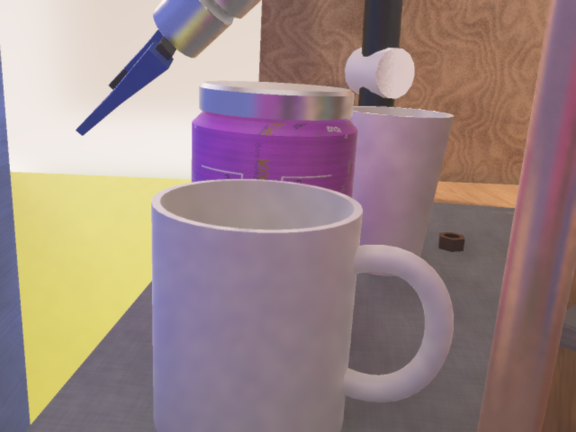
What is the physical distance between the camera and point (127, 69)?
1.750 feet

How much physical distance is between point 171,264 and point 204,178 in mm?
94

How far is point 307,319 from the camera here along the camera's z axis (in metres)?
0.19

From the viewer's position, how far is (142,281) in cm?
261.2

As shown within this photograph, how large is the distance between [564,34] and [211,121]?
0.514 feet

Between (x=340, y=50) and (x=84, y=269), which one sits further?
(x=84, y=269)

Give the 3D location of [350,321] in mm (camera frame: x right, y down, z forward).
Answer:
(23, 39, 210)

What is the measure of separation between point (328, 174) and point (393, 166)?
10.5 centimetres

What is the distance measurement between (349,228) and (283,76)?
533 millimetres

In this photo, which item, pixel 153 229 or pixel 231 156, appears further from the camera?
pixel 231 156

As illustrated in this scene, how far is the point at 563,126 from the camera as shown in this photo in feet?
0.57

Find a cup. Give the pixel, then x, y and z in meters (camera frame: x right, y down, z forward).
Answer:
[398,173], at (0.071, -0.027, 0.363)

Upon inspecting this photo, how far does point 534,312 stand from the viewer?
18.9cm

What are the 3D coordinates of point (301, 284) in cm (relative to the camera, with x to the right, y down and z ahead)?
(0.4, 2.2, 18.2)

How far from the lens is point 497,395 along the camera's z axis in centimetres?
20.3

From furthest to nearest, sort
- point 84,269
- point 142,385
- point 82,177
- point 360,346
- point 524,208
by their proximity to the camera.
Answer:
point 82,177 > point 84,269 > point 360,346 > point 142,385 > point 524,208

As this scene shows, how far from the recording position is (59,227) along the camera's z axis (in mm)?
3318

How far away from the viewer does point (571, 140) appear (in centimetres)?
17.3
